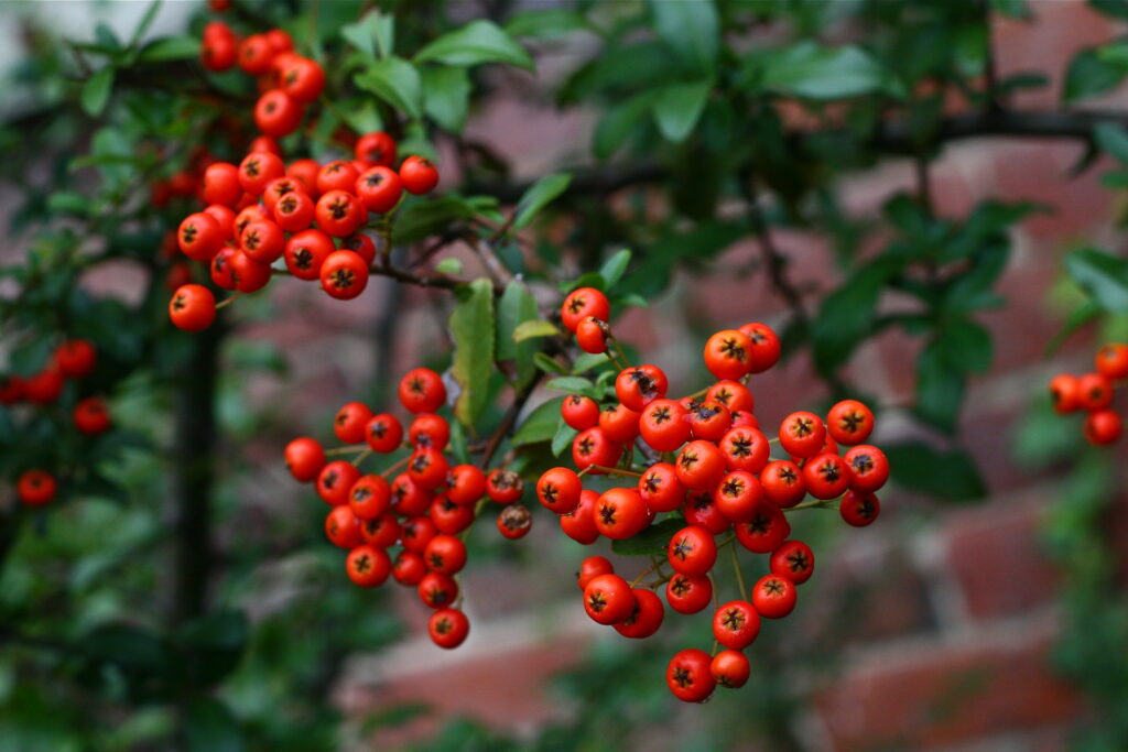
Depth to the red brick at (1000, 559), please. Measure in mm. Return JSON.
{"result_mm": 863}
